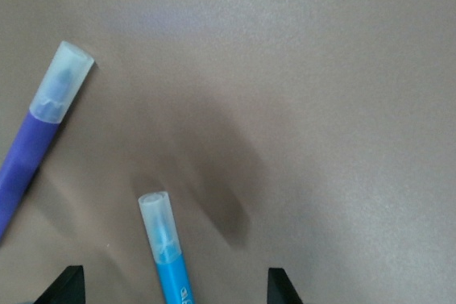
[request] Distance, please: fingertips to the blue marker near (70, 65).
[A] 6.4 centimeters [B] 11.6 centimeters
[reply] [B] 11.6 centimeters
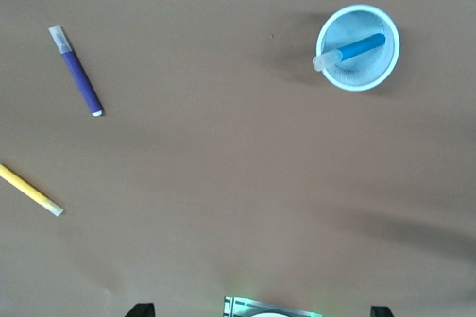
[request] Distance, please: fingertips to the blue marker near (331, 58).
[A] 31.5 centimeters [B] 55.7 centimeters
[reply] [A] 31.5 centimeters
